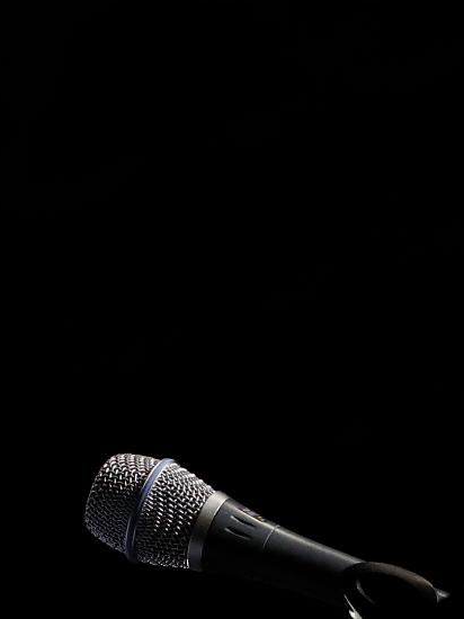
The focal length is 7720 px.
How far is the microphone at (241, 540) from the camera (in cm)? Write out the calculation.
Opposite edges: (103, 466), (436, 618)
True size across the line of sight ≈ 23.2 cm
Size in pixels = sqrt((436 - 103)^2 + (618 - 466)^2) = 366 px
Distance from the camera = focal length * true size / size in pixels = 7720 * 23.2 / 366 = 489.4 cm
